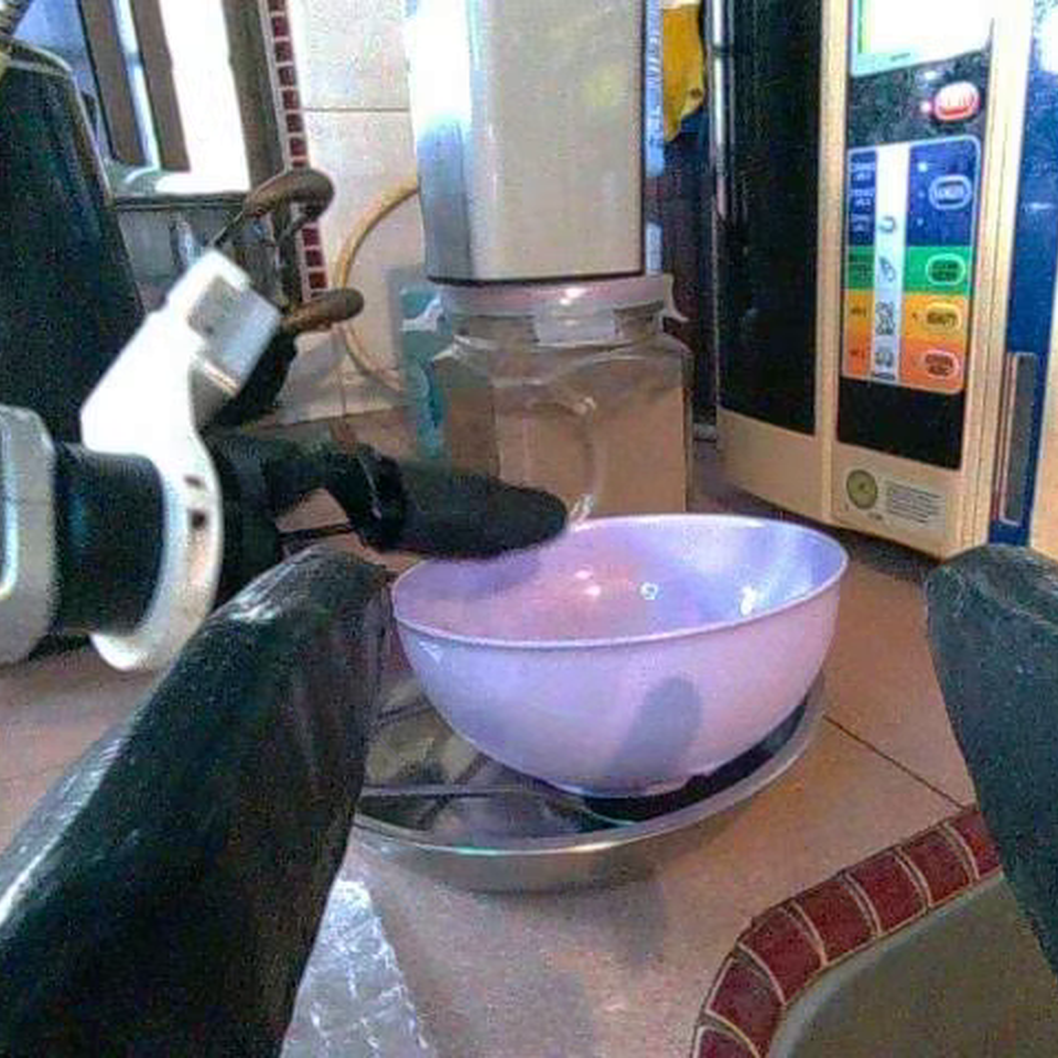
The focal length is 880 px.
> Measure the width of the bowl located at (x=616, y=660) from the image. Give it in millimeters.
It measures about 117 millimeters.
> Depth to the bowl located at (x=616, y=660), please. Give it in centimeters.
22 centimeters or so.
